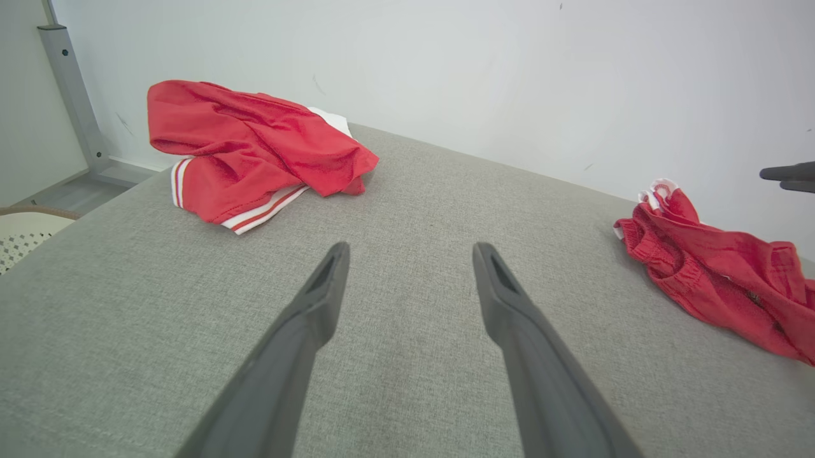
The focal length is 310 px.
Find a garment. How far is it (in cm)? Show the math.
Pixel: (728, 274)
Endpoints: (701, 320), (746, 233)
Size in pixels = sqrt((746 - 701)**2 + (320 - 233)**2) = 98 px
True size ~ 8.2 cm
Depth = focal length * true size / size in pixels = 310 * 8.2 / 98 = 25.9 cm
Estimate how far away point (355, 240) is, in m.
0.26
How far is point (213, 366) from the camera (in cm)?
17.7
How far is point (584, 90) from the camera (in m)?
0.55
